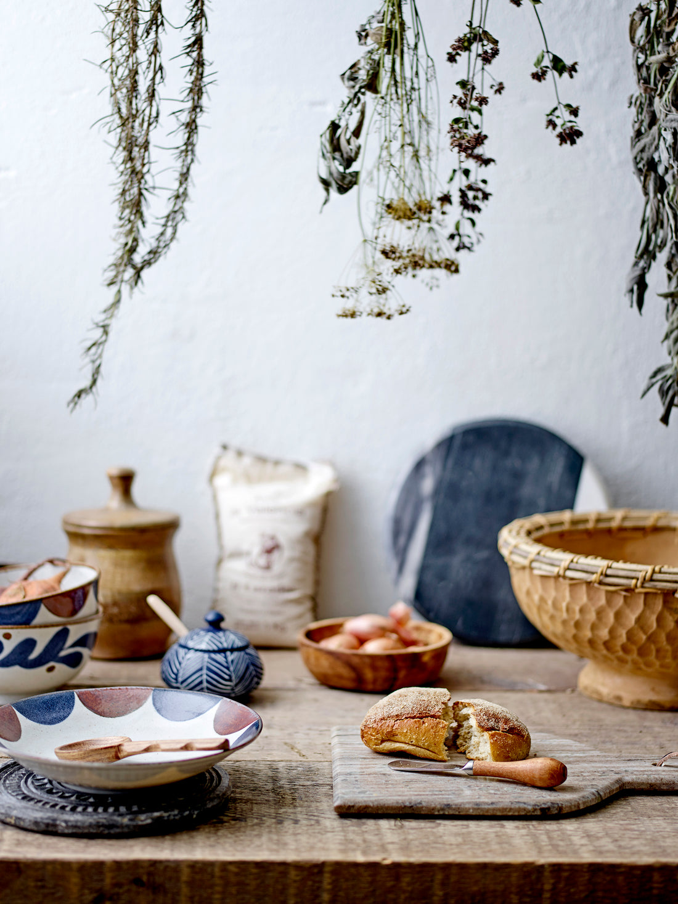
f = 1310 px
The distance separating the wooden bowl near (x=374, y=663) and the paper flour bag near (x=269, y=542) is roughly 1.0 feet.
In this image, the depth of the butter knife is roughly 3.9 feet.
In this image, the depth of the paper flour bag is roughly 5.4 feet.
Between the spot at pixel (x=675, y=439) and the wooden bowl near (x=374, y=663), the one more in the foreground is the wooden bowl near (x=374, y=663).
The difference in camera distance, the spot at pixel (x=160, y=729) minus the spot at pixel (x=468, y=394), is -1.7 feet.
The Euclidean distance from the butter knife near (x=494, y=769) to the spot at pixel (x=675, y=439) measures 2.3 feet.
